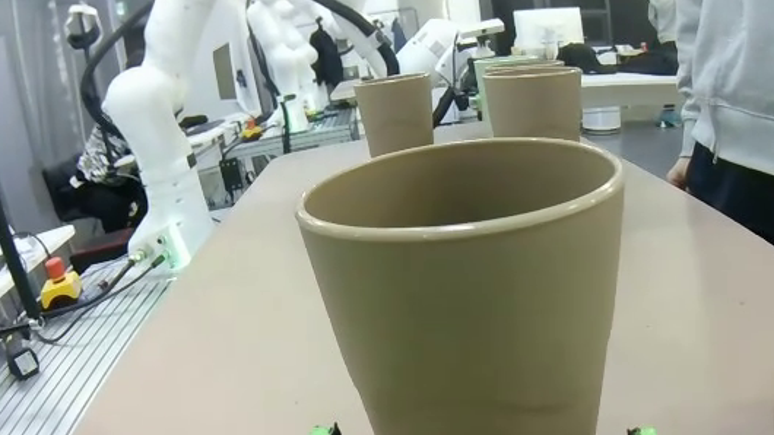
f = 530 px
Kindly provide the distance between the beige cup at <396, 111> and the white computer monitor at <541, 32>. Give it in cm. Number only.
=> 517.6
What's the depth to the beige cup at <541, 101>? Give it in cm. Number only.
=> 41.3
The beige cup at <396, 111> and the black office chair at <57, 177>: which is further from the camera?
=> black office chair
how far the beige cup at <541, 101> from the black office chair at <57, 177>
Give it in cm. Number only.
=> 337.7
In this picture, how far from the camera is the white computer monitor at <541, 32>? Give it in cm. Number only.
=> 497.5
